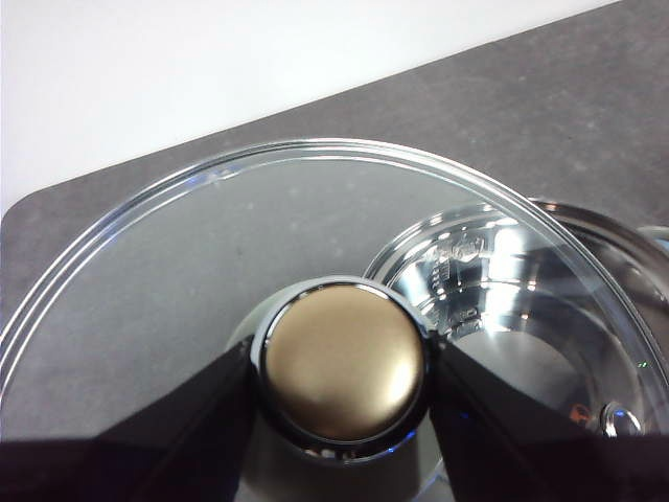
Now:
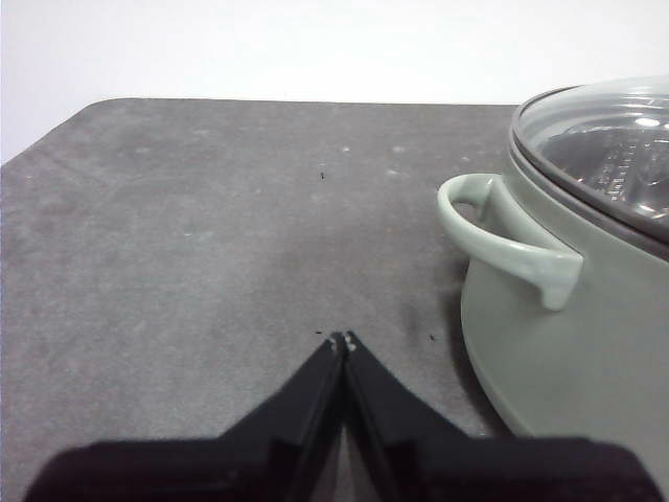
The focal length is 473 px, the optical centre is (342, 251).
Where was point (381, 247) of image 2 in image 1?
hidden
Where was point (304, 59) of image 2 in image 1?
[187, 113]
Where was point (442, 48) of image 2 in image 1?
[308, 64]
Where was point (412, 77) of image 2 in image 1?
[290, 95]
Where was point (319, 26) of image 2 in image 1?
[189, 83]
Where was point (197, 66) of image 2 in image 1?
[91, 151]
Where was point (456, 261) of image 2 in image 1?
hidden
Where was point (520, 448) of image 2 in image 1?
on the gripper
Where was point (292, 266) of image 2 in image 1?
hidden
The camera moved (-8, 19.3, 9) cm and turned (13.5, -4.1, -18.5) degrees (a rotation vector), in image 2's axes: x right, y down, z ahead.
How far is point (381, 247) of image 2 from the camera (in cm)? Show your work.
In image 1: hidden, so can't triangulate
Depth ≈ 39.7 cm
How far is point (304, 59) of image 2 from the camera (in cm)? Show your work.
In image 1: (187, 113)
Lens distortion: small
Corrected for the turn = (187, 113) rotated by (-13.5, 4.1, 18.5) degrees = (261, 194)
Disparity in y = 194 - 59 = 135 px
Pixels from centre = 194 - 251 = -57 px
Depth = (focal length · move down - pixels from centre · move ahead) / disparity = (473 · 19.3 - (-57) · 9) / 135 = (9128.9 - (-513)) / 135 = 9641.9 / 135 = 71.4 cm
